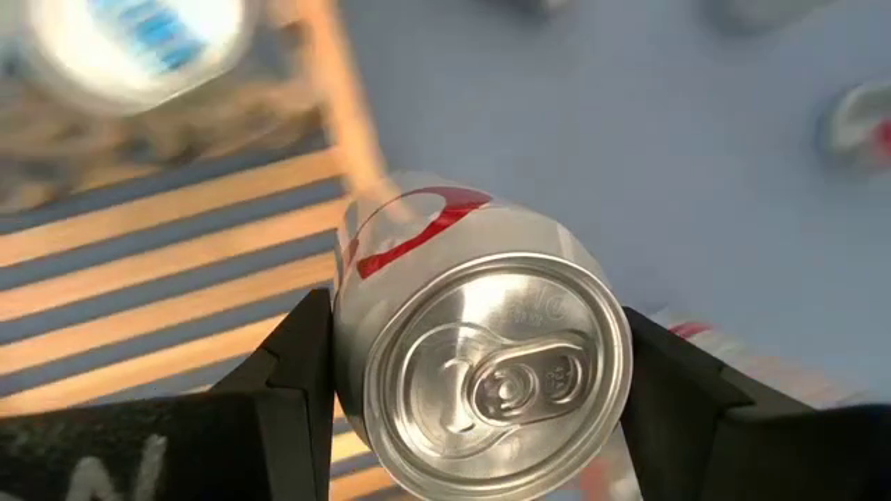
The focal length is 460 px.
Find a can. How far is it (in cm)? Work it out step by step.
Location: (483, 334)
Edge pixels: (334, 336), (629, 336)
Apparent size = 629 − 334 = 295 px
Physical size ≈ 5.4 cm
Depth = focal length × physical size ÷ apparent size = 460 × 5.4 ÷ 295 = 8.4 cm
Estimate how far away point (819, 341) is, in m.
0.30
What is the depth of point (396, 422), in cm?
7.8
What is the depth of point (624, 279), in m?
0.28
